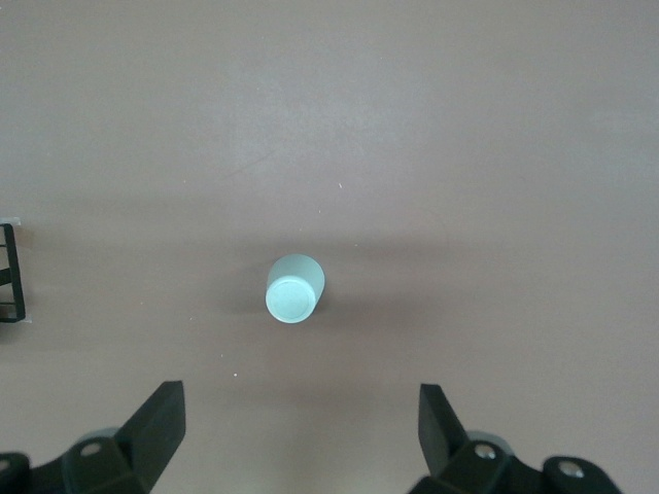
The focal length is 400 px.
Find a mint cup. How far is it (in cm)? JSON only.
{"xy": [296, 278], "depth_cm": 44.7}
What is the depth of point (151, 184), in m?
0.505
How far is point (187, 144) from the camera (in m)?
0.496
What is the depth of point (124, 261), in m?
0.524
